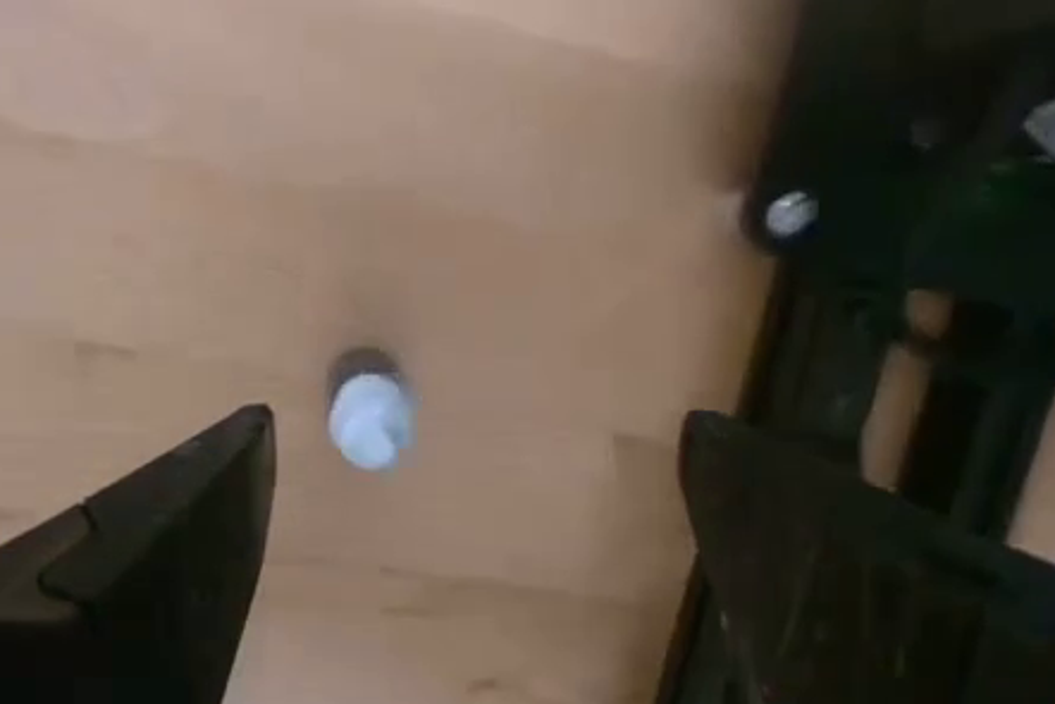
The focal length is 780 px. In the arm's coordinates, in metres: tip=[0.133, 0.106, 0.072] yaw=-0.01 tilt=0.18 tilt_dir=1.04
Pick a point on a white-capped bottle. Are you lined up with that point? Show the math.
White-capped bottle: at (366, 411)
Going straight down, the gripper lands at: (422, 298)
Error right in the image ≈ -0.016 m
Error up in the image ≈ -0.017 m
Image right, in the arm's axes = (cos(yaw), sin(yaw)) = (cos(-0.01), sin(-0.01)) = (1.000, -0.010)
Image up, in the arm's axes = (-sin(yaw), cos(yaw)) = (0.010, 1.000)
Move = error right × image right + error up × image up = -0.016 × (1.000, -0.010) + (-0.017) × (0.010, 1.000) = (-0.016, -0.017) m
Target = tip + move = (0.133, 0.106) + (-0.016, -0.017) = (0.117, 0.089) m
Distance to move = √((-0.016)² + (-0.017)²) = 0.023 m
Lined up (within 0.02 m)? 0.023 ≥ 0.02, so no
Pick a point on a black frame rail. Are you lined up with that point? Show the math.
Black frame rail: at (848, 330)
Going straight down, the gripper lands at: (422, 298)
Error right in the image ≈ 0.106 m
Error up in the image ≈ -0.006 m
Image right, in the arm's axes = (cos(yaw), sin(yaw)) = (cos(-0.01), sin(-0.01)) = (1.000, -0.010)
Image up, in the arm's axes = (-sin(yaw), cos(yaw)) = (0.010, 1.000)
Move = error right × image right + error up × image up = 0.106 × (1.000, -0.010) + (-0.006) × (0.010, 1.000) = (0.106, -0.007) m
Target = tip + move = (0.133, 0.106) + (0.106, -0.007) = (0.239, 0.099) m
Distance to move = √(0.106² + (-0.007)²) = 0.106 m
Lined up (within 0.02 m)? 0.106 ≥ 0.02, so no
